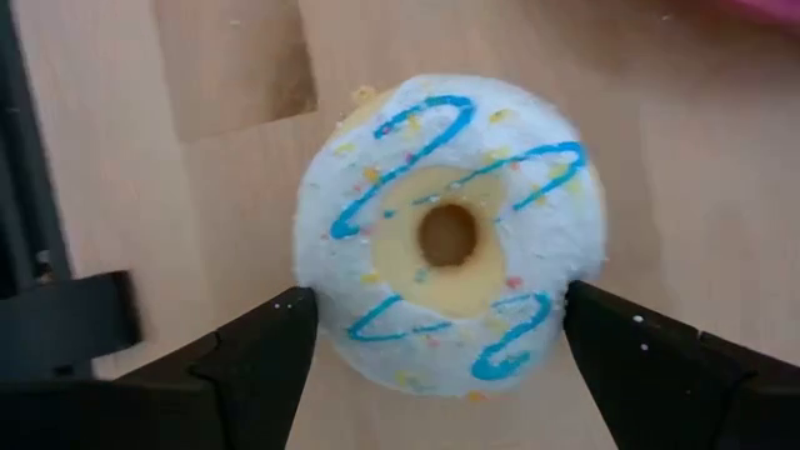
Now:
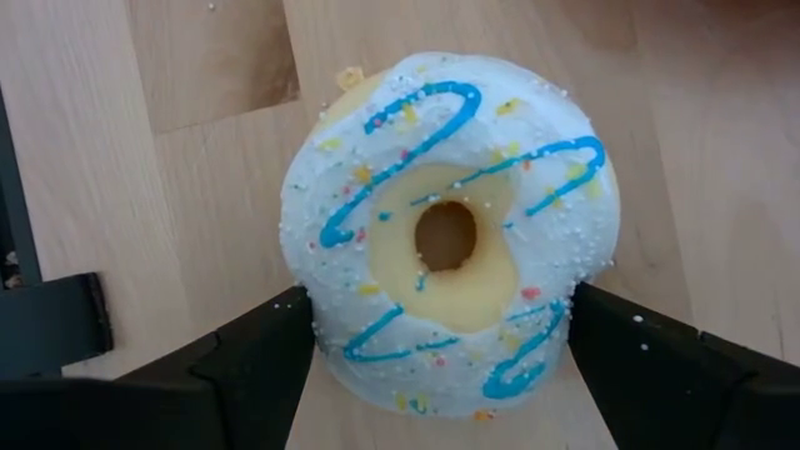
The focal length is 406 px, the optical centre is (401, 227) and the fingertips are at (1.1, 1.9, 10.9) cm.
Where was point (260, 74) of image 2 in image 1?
[279, 88]
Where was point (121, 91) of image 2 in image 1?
[152, 102]
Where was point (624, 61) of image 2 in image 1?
[612, 79]
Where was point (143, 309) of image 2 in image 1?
[168, 303]
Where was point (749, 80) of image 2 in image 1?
[726, 97]
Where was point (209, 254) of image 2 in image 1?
[232, 249]
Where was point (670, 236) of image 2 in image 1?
[654, 237]
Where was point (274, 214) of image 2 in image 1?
[293, 212]
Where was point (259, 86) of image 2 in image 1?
[278, 99]
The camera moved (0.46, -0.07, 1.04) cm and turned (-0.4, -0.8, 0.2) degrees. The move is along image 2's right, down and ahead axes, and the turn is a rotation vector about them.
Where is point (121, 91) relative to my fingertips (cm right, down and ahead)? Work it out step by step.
Same point in image 1: (152, 102)
Lens distortion: small
With the camera's turn undone = (152, 102) rotated by (0.4, 0.8, -0.2) degrees = (159, 101)
Parallax in x = 159 - 121 = 38 px
Pixels from centre = 159 - 401 = -242 px
Depth = (focal length * move right - pixels from centre * move ahead) / parallax = (406 * 0.46 - (-242) * 1.04) / 38 = (186.76 - (-251.68)) / 38 = 438.44 / 38 = 11.5 cm
Right of the camera = (x - centre x) * depth / focal length = (121 - 401) * 11.5 / 406 = -7.9 cm
Down from the camera = (y - centre y) * depth / focal length = (91 - 227) * 11.5 / 406 = -3.9 cm
From the fingertips = (right, down, depth) - fingertips = (-7.9, -3.9, 11.5) - (1.1, 1.9, 10.9) = (-9.0, -5.8, 0.6) cm
Would the fingertips close on that exact spot? no
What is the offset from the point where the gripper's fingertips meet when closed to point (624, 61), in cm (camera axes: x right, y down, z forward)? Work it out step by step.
Same point in image 1: (612, 79)
Lens distortion: small
With the camera's turn undone = (612, 79) rotated by (0.4, 0.8, -0.2) degrees = (619, 74)
Parallax in y = 74 - 61 = 13 px
Pixels from centre = 74 - 227 = -153 px
Depth = (focal length * move down - pixels from centre * move ahead) / parallax = (406 * (-0.07) - (-153) * 1.04) / 13 = (-28.42 - (-159.12)) / 13 = 130.7 / 13 = 10.1 cm
Right of the camera = (x - centre x) * depth / focal length = (624 - 401) * 10.1 / 406 = 5.5 cm
Down from the camera = (y - centre y) * depth / focal length = (61 - 227) * 10.1 / 406 = -4.1 cm
From the fingertips = (right, down, depth) - fingertips = (5.5, -4.1, 10.1) - (1.1, 1.9, 10.9) = (4.4, -6.0, -0.8) cm
Would the fingertips close on that exact spot? no
